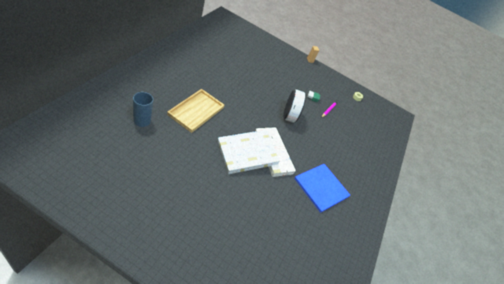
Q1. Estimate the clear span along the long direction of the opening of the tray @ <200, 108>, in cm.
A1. 12.3 cm

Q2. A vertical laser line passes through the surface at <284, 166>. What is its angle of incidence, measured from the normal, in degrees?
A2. 0°

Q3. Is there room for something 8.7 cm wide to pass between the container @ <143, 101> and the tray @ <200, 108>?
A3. no

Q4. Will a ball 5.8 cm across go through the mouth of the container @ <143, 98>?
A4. no

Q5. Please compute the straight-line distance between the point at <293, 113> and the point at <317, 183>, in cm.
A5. 19.3 cm

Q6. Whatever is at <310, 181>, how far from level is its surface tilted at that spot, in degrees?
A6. 0°

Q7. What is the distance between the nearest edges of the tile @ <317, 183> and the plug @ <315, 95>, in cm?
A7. 24.2 cm

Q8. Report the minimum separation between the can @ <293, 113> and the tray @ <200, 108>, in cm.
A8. 16.4 cm

